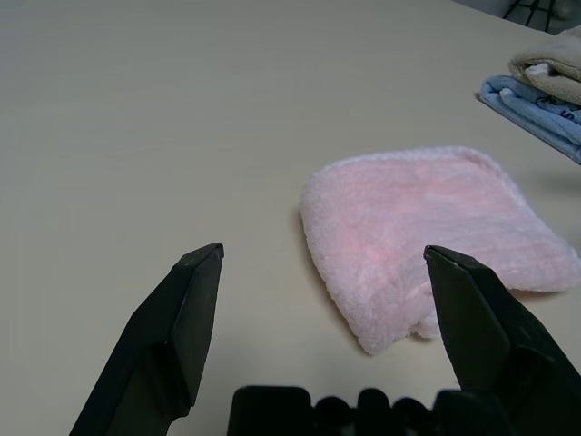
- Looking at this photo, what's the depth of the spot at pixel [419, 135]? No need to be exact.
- Estimated at 387mm.
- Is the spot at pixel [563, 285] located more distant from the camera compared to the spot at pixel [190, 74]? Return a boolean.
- false
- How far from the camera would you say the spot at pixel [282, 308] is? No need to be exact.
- The camera is 225mm from the spot at pixel [282, 308].
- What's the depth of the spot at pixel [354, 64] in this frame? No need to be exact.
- Roughly 530mm from the viewpoint.
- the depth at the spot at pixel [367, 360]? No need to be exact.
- The camera is 203mm from the spot at pixel [367, 360].
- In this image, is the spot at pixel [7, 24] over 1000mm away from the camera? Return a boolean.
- false
